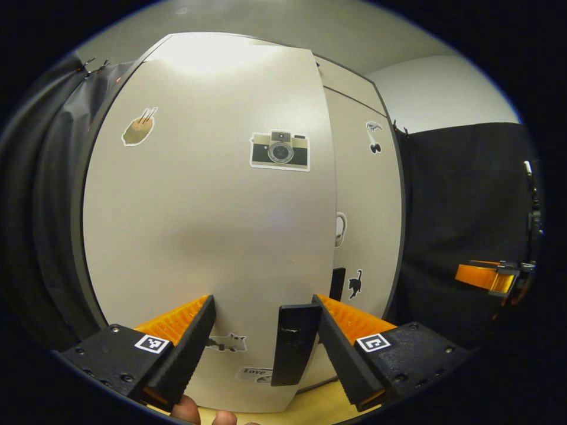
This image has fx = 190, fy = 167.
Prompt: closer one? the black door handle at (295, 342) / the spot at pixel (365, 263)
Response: The black door handle at (295, 342)

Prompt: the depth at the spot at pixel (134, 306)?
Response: 0.109 meters

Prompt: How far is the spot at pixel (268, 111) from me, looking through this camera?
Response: 0.147 meters

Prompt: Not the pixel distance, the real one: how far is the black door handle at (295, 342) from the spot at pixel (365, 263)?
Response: 0.210 meters

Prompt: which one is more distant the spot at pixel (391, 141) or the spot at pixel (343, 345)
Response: The spot at pixel (391, 141)

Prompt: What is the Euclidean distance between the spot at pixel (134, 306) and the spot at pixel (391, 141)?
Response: 0.527 meters

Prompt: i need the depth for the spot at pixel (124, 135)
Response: 0.115 meters

